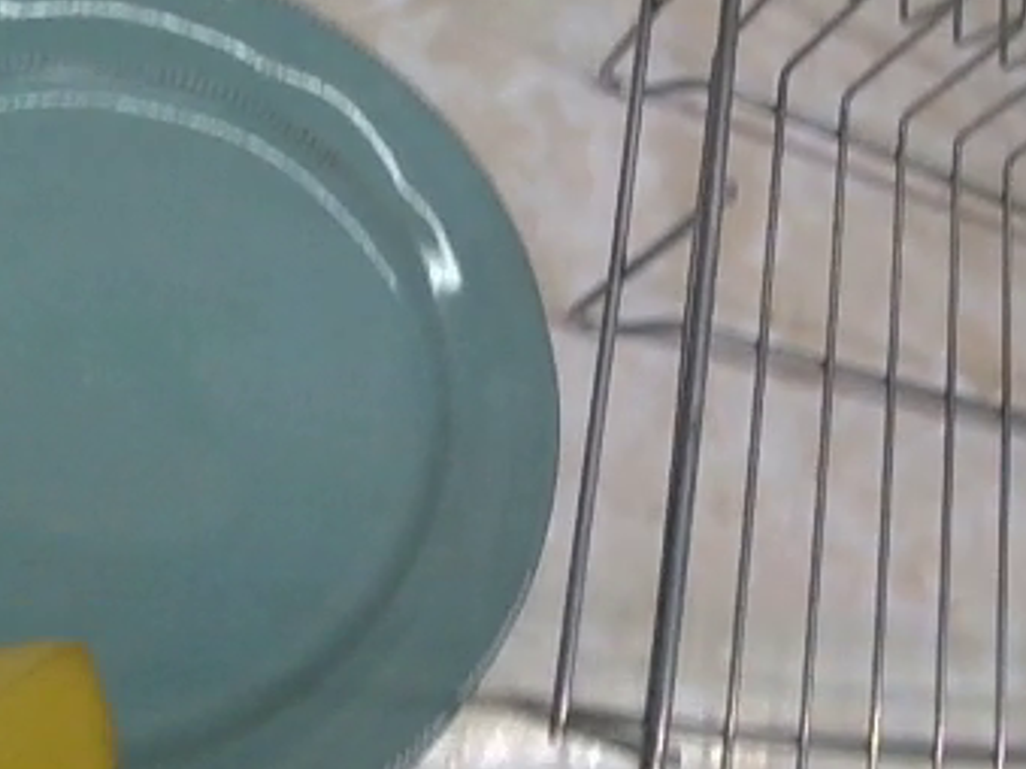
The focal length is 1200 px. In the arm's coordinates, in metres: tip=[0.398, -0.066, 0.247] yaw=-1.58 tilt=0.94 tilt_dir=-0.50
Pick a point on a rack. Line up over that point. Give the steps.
Rack: at (1009, 561)
Where the gripper would land: (169, 697)
Gap right in the image ≈ 0.279 m
Gap up in the image ≈ 0.049 m
Image right, in the arm's axes = (cos(yaw), sin(yaw)) = (cos(-1.58), sin(-1.58)) = (-0.009, -1.000)
Image up, in the arm's axes = (-sin(yaw), cos(yaw)) = (1.000, -0.009)
Move = gap right × image right + gap up × image up = 0.279 × (-0.009, -1.000) + 0.049 × (1.000, -0.009) = (0.046, -0.279) m
New position = tip + move = (0.398, -0.066) + (0.046, -0.279) = (0.444, -0.345) m
Distance to move = √(0.046² + (-0.279)²) = 0.283 m
Lined up before moving (within 0.02 m)? 0.283 ≥ 0.02, so no
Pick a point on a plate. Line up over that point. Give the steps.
Plate: at (149, 343)
Where the gripper would land: (169, 697)
Gap right in the image ≈ -0.016 m
Gap up in the image ≈ 0.082 m
Image right, in the arm's axes = (cos(yaw), sin(yaw)) = (cos(-1.58), sin(-1.58)) = (-0.009, -1.000)
Image up, in the arm's axes = (-sin(yaw), cos(yaw)) = (1.000, -0.009)
Move = gap right × image right + gap up × image up = -0.016 × (-0.009, -1.000) + 0.082 × (1.000, -0.009) = (0.082, 0.015) m
New position = tip + move = (0.398, -0.066) + (0.082, 0.015) = (0.480, -0.051) m
Distance to move = √(0.082² + 0.015²) = 0.083 m
Lined up before moving (within 0.02 m)? 0.083 ≥ 0.02, so no
